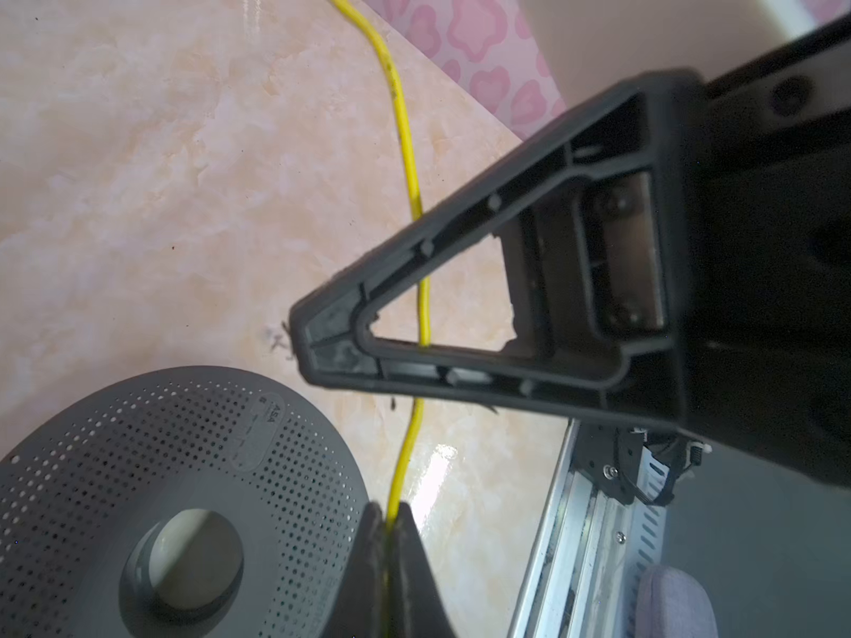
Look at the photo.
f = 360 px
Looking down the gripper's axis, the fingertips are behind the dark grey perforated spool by 9 cm.
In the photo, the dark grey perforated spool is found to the left of the gripper.
